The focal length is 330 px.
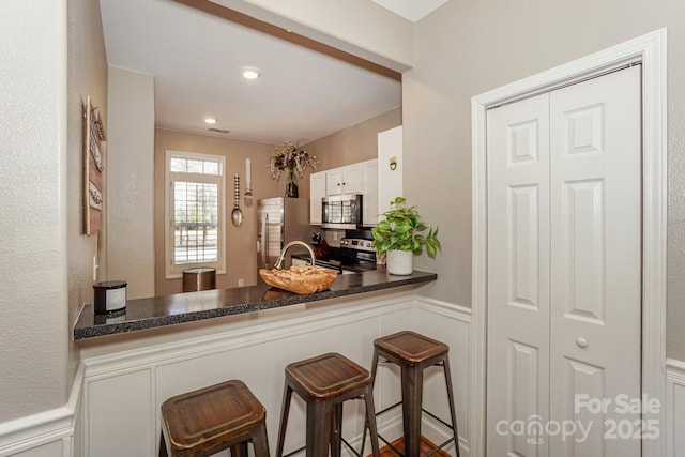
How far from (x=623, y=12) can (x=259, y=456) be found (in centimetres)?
223

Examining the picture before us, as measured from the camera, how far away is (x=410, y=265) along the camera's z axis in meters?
2.14

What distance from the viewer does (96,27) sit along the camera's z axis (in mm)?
1870

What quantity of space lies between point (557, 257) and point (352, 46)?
5.24 feet

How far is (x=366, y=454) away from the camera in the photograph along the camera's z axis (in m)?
2.01

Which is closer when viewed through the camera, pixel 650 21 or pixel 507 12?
pixel 650 21

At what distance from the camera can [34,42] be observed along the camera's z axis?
0.92 m

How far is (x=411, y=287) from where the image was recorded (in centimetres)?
225

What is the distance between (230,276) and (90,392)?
3.98 meters

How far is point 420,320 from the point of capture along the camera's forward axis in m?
2.23

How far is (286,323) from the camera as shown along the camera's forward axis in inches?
67.1

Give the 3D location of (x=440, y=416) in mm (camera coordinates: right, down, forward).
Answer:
(622, 1196, 2100)

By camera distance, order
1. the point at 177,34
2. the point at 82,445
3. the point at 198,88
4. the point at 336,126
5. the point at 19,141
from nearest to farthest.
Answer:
1. the point at 19,141
2. the point at 82,445
3. the point at 177,34
4. the point at 198,88
5. the point at 336,126

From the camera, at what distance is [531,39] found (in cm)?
165

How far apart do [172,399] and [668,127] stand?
7.00 ft

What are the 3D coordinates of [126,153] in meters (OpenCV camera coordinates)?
(-1.79, -0.62, 2.75)

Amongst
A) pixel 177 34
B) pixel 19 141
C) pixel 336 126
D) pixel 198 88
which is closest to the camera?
pixel 19 141

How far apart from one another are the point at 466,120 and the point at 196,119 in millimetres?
3477

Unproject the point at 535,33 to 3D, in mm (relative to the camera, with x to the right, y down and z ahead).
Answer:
(952, -959, 1629)

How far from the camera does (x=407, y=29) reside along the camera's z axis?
2.22 metres

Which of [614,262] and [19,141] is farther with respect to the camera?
[614,262]

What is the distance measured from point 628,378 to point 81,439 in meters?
2.14
